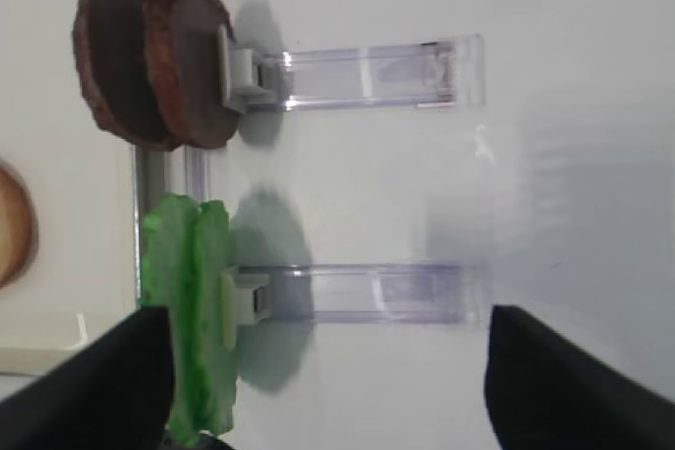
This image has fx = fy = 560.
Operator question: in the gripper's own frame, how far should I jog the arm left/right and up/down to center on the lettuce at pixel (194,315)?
Move 2.3 in left and 2.3 in down.

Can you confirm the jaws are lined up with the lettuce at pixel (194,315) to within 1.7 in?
nope

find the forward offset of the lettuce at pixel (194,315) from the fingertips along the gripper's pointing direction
4.4 in more.

